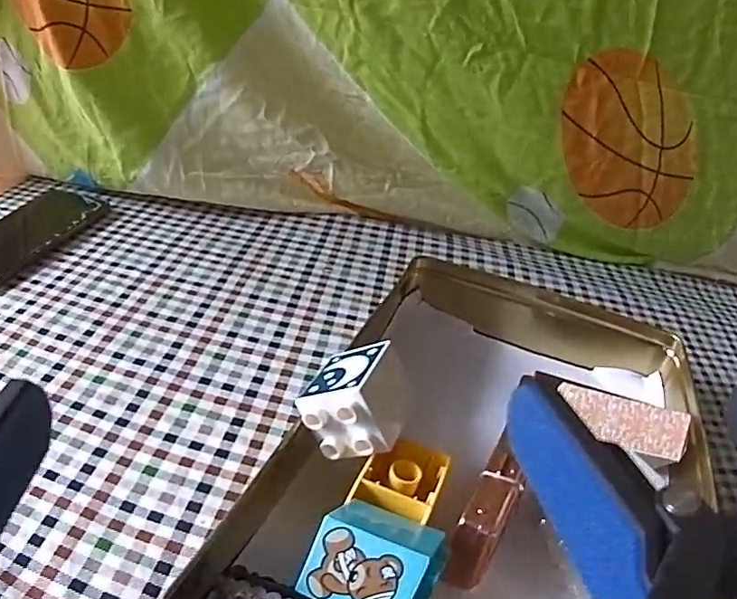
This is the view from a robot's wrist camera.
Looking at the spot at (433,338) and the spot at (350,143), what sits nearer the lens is the spot at (433,338).
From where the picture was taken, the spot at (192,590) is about 0.160 m away.
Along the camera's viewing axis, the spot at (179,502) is 0.232 m out.
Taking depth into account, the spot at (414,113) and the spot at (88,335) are 0.309 m apart.
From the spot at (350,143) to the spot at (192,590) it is 0.389 m.
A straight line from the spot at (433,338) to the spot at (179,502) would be 0.191 m long.
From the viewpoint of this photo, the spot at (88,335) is 0.315 m away.
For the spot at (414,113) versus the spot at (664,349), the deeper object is the spot at (414,113).
